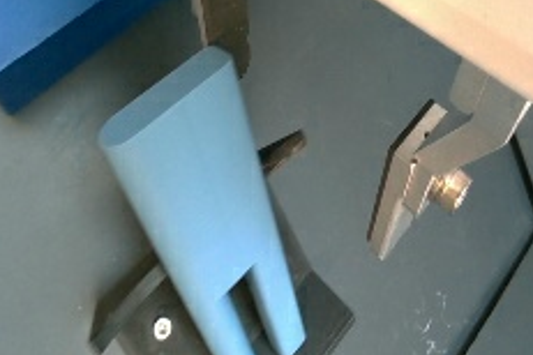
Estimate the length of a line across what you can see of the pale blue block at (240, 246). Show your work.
True span ~ 14.7 cm
Edges: (157, 85), (294, 349)
Span in pixels = sqrt((294 - 157)**2 + (349 - 85)**2) = 297 px
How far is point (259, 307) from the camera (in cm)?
20.5
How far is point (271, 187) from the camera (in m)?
0.257
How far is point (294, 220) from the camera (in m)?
0.264
